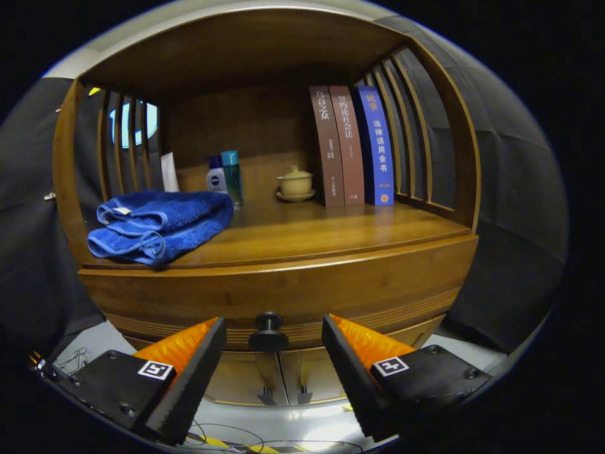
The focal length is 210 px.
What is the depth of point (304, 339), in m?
0.20
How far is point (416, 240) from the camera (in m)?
0.17
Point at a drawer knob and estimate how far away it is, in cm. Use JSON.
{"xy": [268, 330], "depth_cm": 16.8}
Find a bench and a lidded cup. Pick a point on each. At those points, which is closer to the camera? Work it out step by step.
Bench: pixel (319, 229), depth ≈ 24.4 cm
Lidded cup: pixel (295, 182), depth ≈ 39.6 cm
Comparison: 24.4 < 39.6
Answer: bench
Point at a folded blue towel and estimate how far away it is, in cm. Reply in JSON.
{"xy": [157, 225], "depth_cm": 20.6}
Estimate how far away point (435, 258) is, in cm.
16.6
